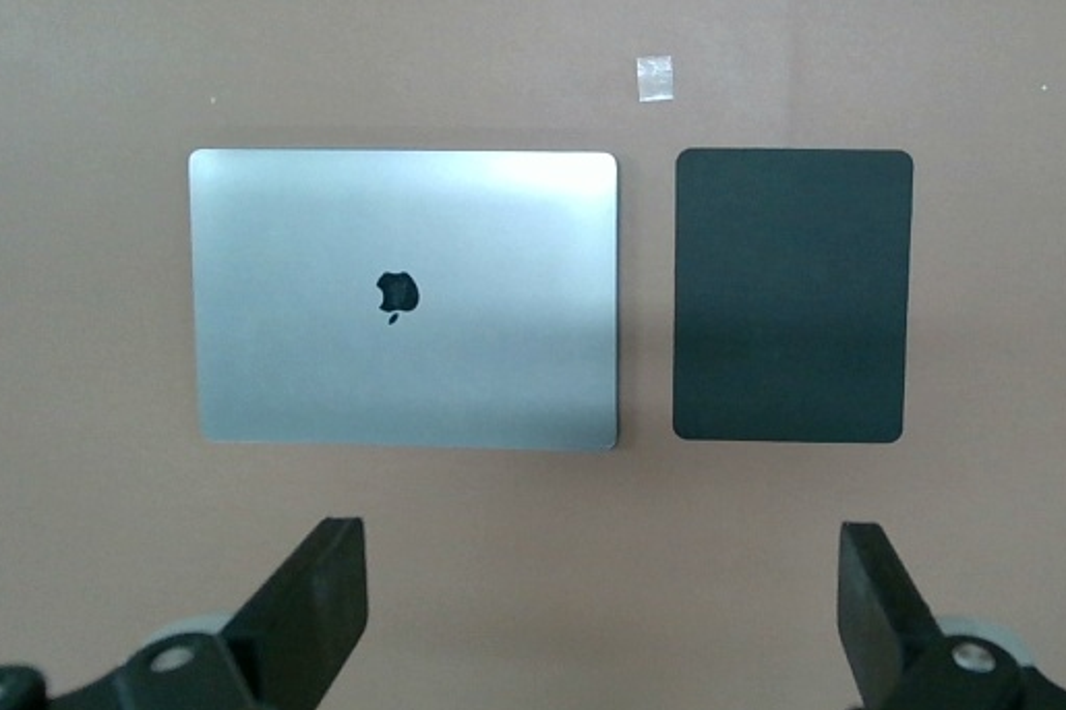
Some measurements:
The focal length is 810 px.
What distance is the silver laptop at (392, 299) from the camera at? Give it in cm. About 56.5cm.
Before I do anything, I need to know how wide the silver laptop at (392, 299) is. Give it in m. Just about 0.209m.
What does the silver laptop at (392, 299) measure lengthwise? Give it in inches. 11.9in, roughly.
